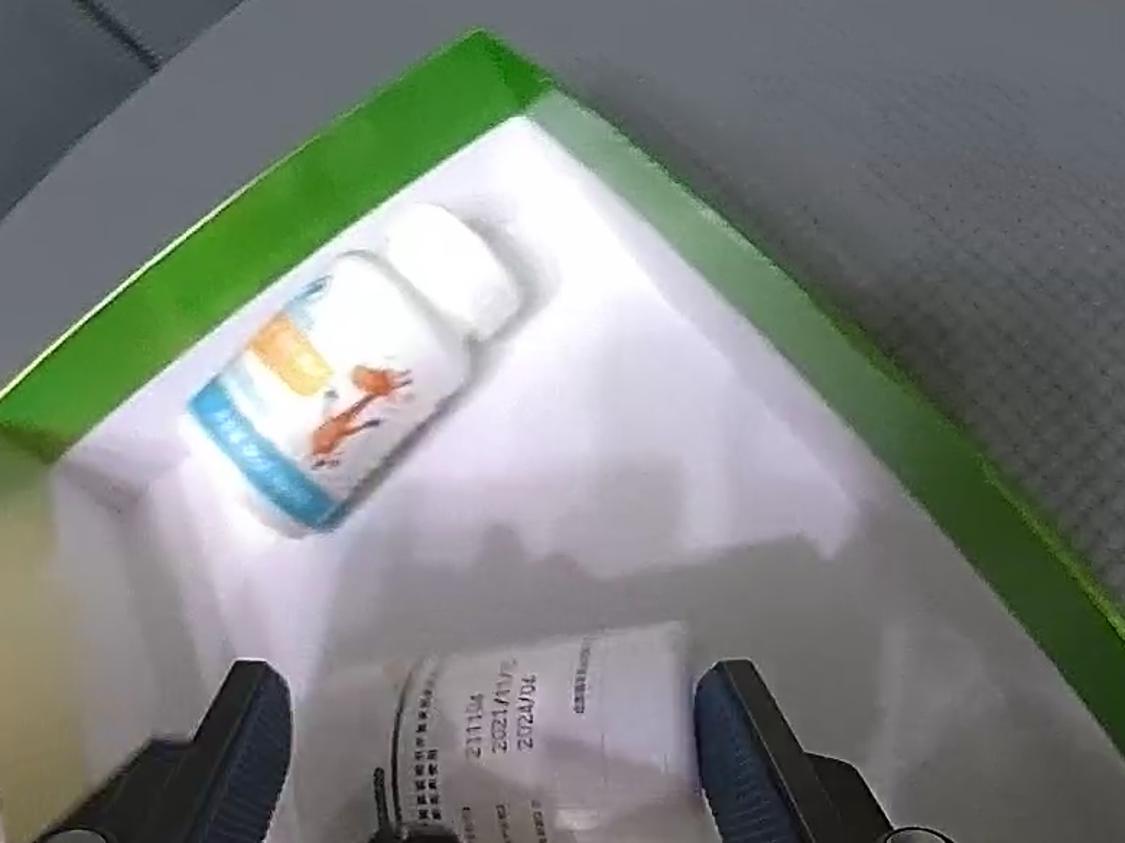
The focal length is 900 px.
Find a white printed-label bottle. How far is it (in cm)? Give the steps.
Location: (373, 342)
Edges: (243, 481), (479, 237)
Span in the image = √((479 - 243)² + (481 - 237)²) = 339 px
Real span ≈ 9.0 cm
Distance from the camera = focal length · real span / span in the image = 900 · 9.0 / 339 = 23.9 cm
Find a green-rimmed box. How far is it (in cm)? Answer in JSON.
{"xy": [1015, 721], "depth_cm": 15.2}
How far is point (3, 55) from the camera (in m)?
0.502
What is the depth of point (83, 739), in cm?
20.1
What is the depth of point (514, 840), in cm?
11.7
